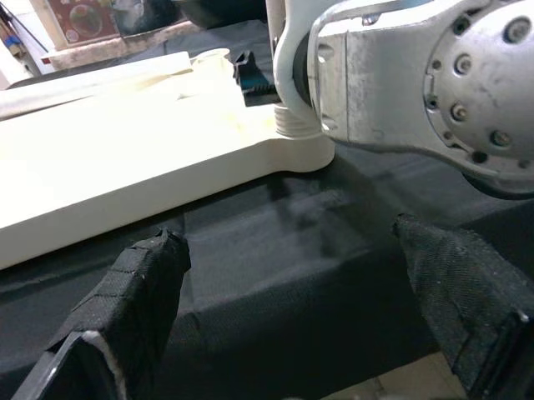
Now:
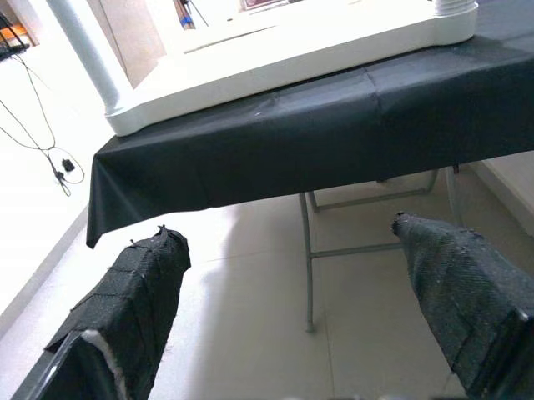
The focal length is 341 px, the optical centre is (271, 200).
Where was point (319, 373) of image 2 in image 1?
out of view
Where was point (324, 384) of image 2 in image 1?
out of view
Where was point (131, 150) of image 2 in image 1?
out of view
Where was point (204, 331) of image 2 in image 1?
out of view
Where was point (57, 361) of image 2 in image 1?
on the gripper
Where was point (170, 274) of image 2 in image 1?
on the gripper
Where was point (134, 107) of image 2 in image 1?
out of view
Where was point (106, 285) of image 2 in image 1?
on the gripper
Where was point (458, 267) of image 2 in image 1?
on the gripper
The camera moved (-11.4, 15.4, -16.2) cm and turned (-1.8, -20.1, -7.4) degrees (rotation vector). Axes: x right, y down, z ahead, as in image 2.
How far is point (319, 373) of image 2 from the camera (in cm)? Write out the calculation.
Same point in image 1: out of view, so can't triangulate
Depth by eye ≈ 80.1 cm
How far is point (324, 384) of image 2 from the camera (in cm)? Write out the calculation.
Same point in image 1: out of view, so can't triangulate
Depth by eye ≈ 78.0 cm
